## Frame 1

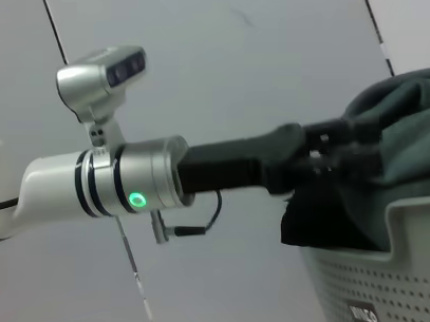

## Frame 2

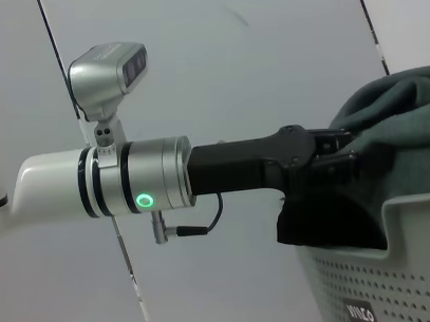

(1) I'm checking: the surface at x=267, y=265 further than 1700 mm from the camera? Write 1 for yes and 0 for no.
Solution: 0
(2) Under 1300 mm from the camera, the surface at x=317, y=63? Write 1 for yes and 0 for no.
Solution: 1
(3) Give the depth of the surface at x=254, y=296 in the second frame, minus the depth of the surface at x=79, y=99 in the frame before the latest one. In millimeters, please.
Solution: 320 mm
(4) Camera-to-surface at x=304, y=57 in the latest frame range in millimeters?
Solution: about 820 mm
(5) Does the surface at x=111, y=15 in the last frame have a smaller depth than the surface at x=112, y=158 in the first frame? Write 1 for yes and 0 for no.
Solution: 0
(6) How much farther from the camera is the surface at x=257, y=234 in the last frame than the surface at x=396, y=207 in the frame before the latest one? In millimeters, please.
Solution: 366 mm
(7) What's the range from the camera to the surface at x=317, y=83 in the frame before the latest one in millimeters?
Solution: about 820 mm
